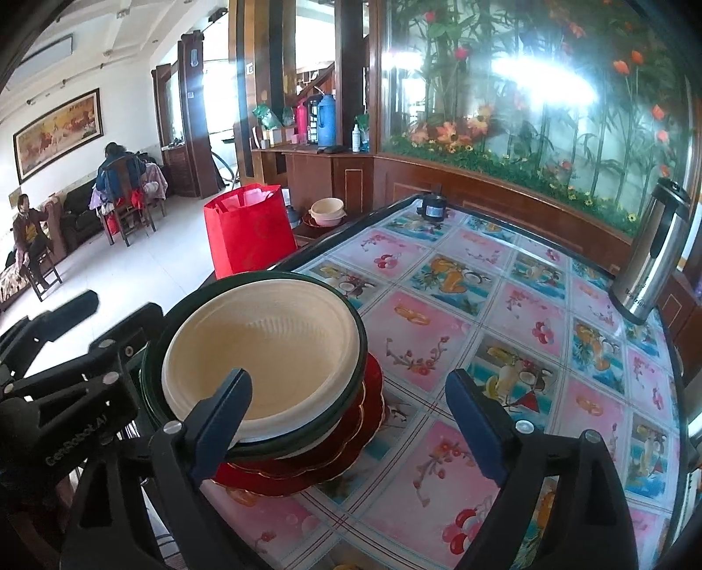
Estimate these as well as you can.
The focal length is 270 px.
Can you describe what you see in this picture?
A robot gripper is over a table with a colourful patterned cover, with stacked bowls, a red bag and a metal jug on or near it, in a bright room where people are sitting in the background.

am i right that the surface at (438, 90) is further from camera than the blue flask at (327, 120)
Nope.

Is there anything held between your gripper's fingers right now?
No, nothing is held between the gripper's fingers.

Is the red bag at (247, 232) or the worktop at (504, 307) the nearer one?
The worktop.

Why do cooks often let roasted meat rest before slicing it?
Resting helps the meat keep its juices when it is cut.

